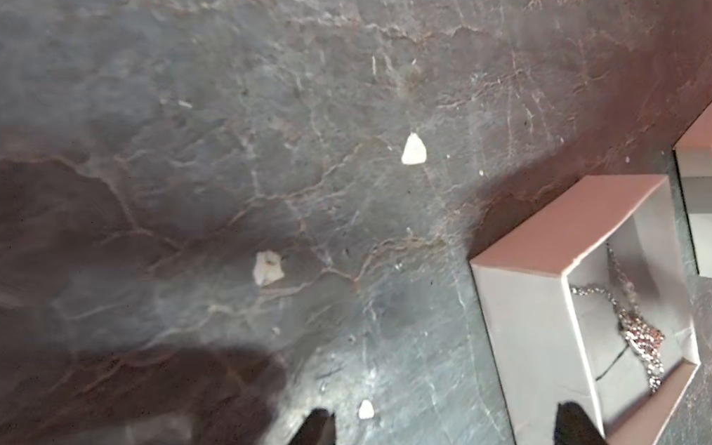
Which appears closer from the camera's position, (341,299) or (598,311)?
(341,299)

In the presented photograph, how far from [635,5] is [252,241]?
206 millimetres

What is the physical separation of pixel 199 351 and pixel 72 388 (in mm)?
20

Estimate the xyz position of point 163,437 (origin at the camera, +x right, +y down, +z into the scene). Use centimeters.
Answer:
(-3.4, 3.7, 10.2)

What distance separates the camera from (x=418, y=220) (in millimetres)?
132

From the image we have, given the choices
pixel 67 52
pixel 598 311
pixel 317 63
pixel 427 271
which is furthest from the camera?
pixel 598 311

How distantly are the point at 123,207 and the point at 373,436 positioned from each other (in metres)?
0.078

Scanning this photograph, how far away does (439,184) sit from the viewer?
136 mm

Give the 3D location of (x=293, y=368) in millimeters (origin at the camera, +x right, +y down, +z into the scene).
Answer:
(-12, 30, 115)

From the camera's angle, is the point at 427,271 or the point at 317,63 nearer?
the point at 317,63

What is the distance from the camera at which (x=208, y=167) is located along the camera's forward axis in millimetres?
103

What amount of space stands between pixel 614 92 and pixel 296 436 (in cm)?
18.0

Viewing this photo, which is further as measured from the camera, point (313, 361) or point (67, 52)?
point (313, 361)

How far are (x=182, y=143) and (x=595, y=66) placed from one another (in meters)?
0.163

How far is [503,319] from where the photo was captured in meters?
0.140

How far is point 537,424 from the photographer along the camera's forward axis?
146mm

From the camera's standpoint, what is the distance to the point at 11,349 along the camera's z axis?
3.53 inches

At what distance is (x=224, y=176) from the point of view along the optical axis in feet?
0.343

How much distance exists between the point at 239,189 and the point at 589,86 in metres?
0.147

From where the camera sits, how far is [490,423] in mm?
152

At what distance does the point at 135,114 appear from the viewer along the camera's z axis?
95 mm

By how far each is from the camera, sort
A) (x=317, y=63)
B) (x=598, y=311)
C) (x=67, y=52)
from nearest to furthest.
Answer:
(x=67, y=52)
(x=317, y=63)
(x=598, y=311)

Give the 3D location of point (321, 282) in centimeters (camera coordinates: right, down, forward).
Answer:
(-0.7, 1.3, 11.8)
